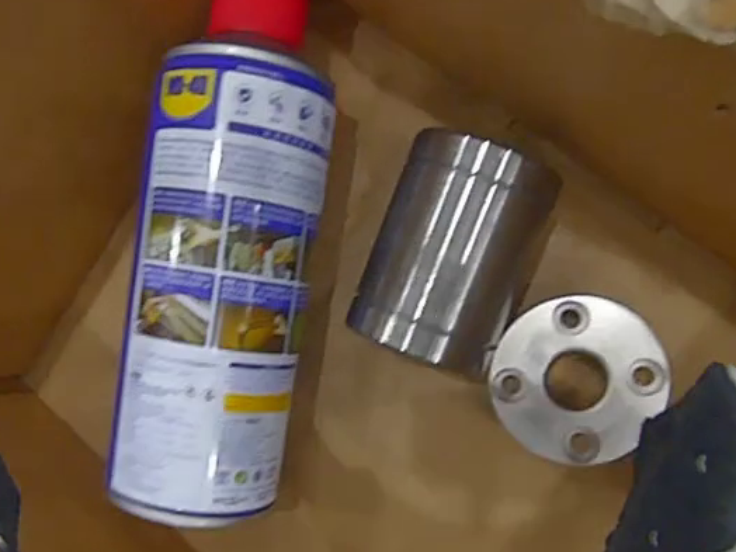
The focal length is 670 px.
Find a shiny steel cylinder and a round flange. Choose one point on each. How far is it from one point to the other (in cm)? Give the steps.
Shiny steel cylinder: pixel (468, 217), depth ~ 20.7 cm
Round flange: pixel (606, 330), depth ~ 21.8 cm
Gap across the image ~ 6.0 cm
Depth gap = 21.8 - 20.7 = 1.1 cm
Distance = sqrt(gap across the image**2 + depth gap**2) = sqrt(6.0**2 + 1.1**2) = 6.1 cm
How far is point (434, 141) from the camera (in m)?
0.211
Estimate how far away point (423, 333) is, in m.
0.214
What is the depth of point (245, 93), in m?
0.204
